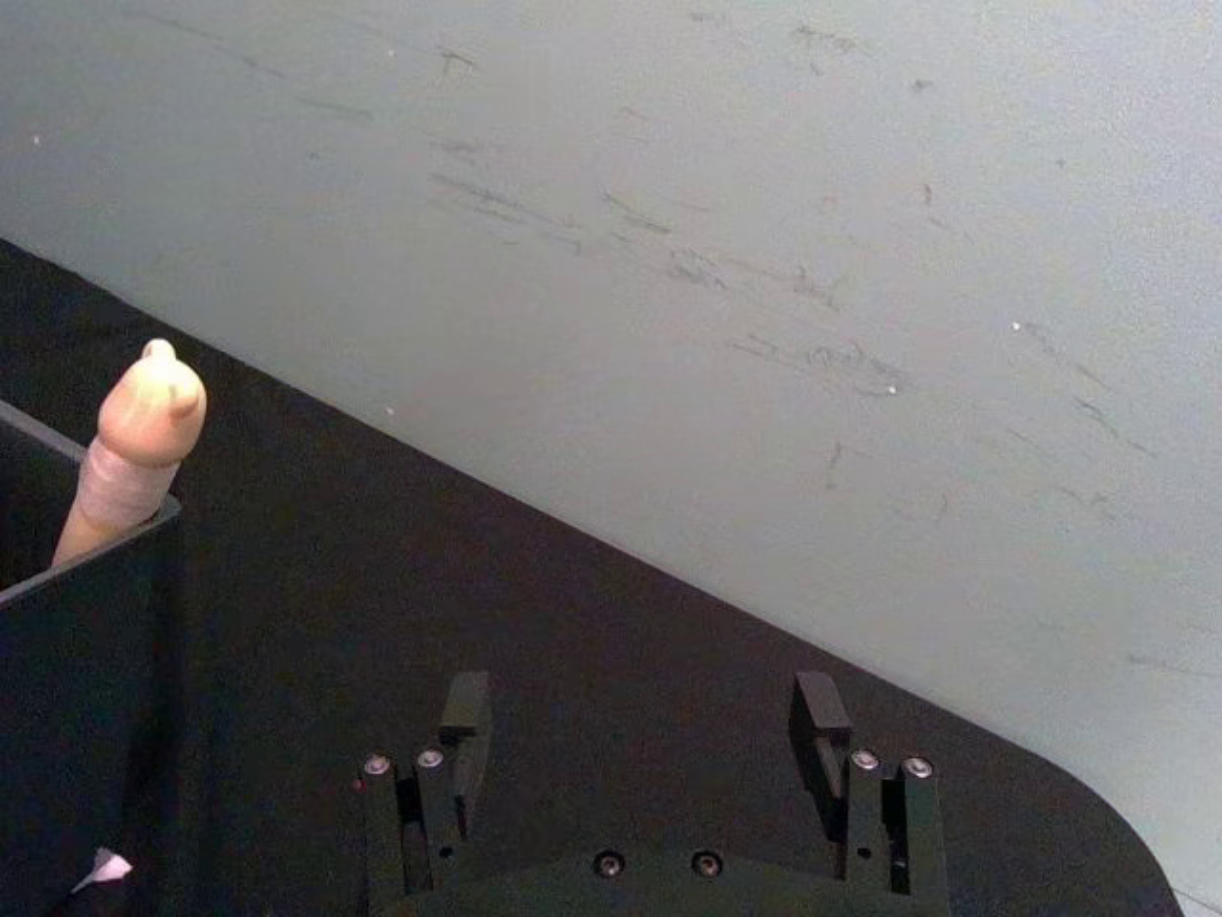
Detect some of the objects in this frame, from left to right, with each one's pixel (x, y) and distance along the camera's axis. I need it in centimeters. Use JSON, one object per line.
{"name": "black bin", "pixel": [88, 656], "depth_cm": 16.2}
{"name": "beige rubber toy", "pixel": [153, 415], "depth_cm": 14.2}

